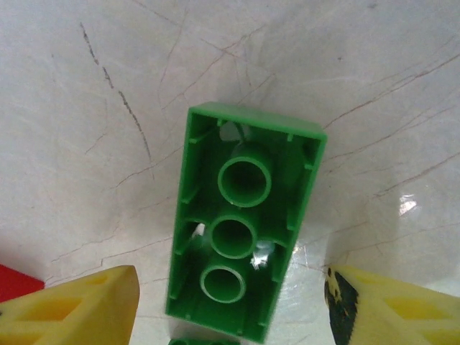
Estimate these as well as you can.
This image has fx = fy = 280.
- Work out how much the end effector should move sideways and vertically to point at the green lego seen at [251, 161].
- Right by 0.2 inches, then up by 1.7 inches
